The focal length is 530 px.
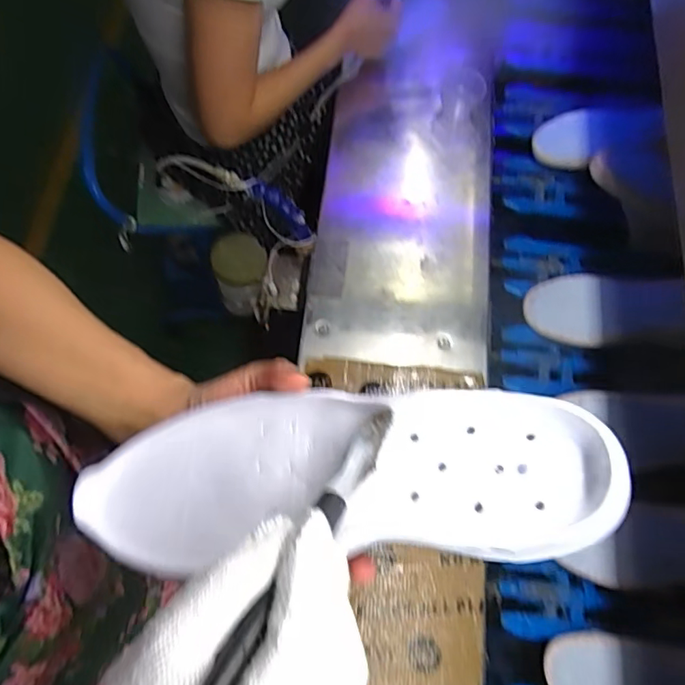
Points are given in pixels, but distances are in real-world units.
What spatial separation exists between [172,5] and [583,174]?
583 millimetres

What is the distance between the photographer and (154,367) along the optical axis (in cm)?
35.0

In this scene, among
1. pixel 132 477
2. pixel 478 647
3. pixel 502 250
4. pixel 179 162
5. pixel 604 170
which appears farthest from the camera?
pixel 502 250

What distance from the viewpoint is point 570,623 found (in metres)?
0.58

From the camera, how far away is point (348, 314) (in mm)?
685

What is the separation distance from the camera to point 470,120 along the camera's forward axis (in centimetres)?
77.9

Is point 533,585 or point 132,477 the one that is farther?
point 533,585

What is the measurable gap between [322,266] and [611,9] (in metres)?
0.71

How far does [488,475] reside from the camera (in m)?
0.27

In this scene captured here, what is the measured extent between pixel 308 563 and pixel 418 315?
506 mm

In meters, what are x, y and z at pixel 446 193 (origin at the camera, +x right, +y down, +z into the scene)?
(0.142, -0.204, 0.724)

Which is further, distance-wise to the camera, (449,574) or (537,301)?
(537,301)

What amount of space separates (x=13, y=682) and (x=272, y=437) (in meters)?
0.20

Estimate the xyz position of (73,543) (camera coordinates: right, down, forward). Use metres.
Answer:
(-0.174, 0.130, 0.342)

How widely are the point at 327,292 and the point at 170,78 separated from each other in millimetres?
401

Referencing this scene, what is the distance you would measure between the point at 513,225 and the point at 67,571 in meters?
0.67

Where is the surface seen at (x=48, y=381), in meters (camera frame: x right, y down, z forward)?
(-0.188, 0.025, 0.338)

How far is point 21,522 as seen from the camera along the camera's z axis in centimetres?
31.2

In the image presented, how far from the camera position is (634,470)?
2.010ft

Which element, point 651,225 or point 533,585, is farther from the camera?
point 651,225

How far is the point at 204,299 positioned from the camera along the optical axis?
1250 millimetres

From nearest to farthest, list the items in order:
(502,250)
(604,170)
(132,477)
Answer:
1. (132,477)
2. (604,170)
3. (502,250)

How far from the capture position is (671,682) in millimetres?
522
